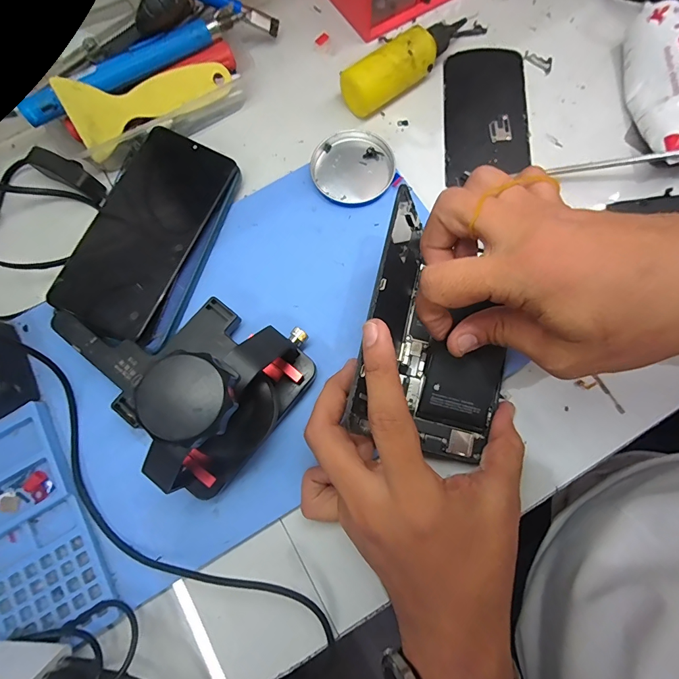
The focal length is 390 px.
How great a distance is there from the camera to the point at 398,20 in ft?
1.157

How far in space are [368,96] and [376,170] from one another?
0.058m

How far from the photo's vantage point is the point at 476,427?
253mm

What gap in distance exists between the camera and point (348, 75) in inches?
12.03

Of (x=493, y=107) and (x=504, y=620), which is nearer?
(x=504, y=620)

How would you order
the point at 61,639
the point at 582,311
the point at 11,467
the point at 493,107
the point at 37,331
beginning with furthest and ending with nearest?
1. the point at 493,107
2. the point at 37,331
3. the point at 11,467
4. the point at 61,639
5. the point at 582,311

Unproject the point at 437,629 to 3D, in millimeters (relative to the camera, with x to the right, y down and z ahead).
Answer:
(48, 143, 190)

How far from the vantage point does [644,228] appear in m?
0.172

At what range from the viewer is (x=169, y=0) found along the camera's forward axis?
0.898 feet

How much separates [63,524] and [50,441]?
0.054 metres

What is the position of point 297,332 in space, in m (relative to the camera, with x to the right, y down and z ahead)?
(-0.028, -0.005, 0.257)

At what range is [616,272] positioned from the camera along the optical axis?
16.0 centimetres

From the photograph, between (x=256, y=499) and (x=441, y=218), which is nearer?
(x=441, y=218)

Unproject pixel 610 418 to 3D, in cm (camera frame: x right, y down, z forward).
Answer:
(18.2, 5.3, 26.0)

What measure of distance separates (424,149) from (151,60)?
0.735 ft

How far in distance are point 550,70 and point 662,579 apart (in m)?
0.390

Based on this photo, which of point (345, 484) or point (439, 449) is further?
point (439, 449)

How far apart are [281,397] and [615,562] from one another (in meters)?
0.250

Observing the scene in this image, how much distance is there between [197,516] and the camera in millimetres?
251

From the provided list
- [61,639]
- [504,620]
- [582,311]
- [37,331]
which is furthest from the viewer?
[37,331]

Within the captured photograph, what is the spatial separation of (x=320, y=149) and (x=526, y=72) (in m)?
0.195

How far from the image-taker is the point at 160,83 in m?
0.305

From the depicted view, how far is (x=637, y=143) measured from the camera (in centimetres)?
30.9
